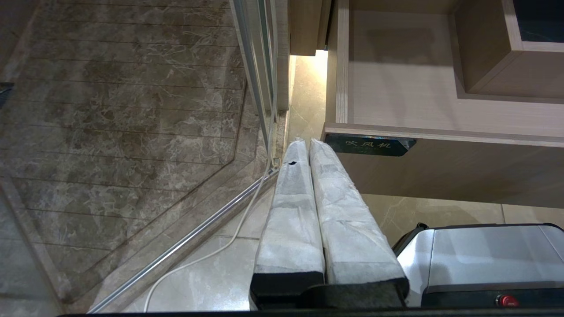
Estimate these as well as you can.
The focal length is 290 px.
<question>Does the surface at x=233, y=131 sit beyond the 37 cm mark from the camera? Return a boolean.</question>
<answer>True</answer>
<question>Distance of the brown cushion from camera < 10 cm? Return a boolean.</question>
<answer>Brown cushion not visible.</answer>
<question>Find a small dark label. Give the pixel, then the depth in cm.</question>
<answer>x=368, y=144, 29.7 cm</answer>
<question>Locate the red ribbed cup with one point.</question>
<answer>Not in frame.</answer>
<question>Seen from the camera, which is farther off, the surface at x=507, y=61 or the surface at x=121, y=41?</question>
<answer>The surface at x=121, y=41.</answer>
